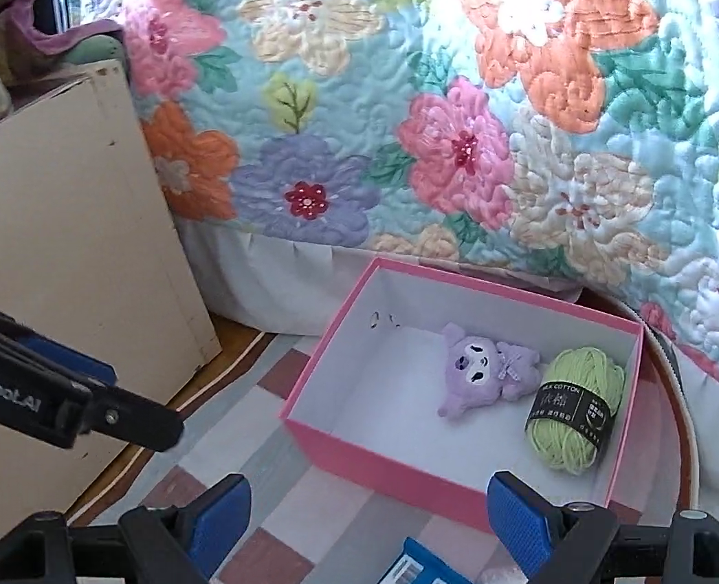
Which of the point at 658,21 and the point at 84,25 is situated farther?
the point at 84,25

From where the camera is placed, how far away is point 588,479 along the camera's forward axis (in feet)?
1.420

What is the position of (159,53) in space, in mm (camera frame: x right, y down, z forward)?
(-218, -269, 491)

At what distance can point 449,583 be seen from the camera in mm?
377

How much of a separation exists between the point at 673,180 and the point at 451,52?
23.8 cm

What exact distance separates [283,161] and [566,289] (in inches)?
12.86

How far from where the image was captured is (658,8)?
0.799ft

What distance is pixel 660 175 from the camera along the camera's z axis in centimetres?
30.6

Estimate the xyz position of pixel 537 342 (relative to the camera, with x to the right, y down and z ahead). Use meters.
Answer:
(0.184, 0.049, 0.507)

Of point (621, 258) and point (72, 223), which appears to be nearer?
point (621, 258)

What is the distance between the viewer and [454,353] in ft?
1.723

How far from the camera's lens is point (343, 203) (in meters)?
0.560

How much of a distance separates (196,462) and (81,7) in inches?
26.43

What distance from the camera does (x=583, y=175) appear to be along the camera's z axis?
1.161 feet

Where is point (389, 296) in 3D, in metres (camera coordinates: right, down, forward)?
(0.033, 0.004, 0.576)

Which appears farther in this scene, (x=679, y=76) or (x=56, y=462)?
(x=56, y=462)

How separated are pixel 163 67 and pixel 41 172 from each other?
0.628ft

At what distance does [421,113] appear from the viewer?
1.632 feet

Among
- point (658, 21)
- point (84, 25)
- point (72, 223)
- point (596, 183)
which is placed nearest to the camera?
point (658, 21)

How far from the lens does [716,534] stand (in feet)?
0.213

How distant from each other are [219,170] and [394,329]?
273 millimetres

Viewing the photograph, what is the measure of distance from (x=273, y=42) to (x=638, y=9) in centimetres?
35.5

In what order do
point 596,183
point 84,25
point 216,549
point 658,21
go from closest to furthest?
point 216,549, point 658,21, point 596,183, point 84,25
